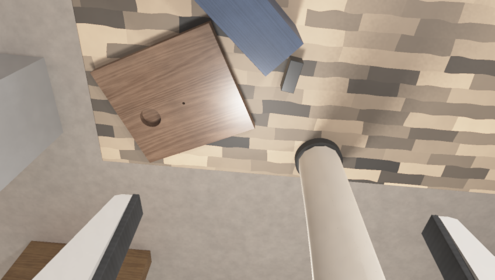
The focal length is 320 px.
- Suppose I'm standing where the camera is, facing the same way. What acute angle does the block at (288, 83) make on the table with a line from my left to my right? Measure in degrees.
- 77 deg
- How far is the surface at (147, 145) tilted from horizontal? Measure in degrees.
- 0 deg
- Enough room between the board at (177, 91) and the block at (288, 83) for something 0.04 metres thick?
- yes
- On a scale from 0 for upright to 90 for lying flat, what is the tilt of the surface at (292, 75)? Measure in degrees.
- 90 deg
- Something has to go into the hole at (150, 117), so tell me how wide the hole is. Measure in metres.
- 0.04 metres
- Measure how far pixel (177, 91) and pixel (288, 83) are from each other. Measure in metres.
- 0.19 metres
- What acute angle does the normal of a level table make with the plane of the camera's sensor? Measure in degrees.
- 59 deg
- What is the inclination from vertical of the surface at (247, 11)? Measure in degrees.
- 90 deg
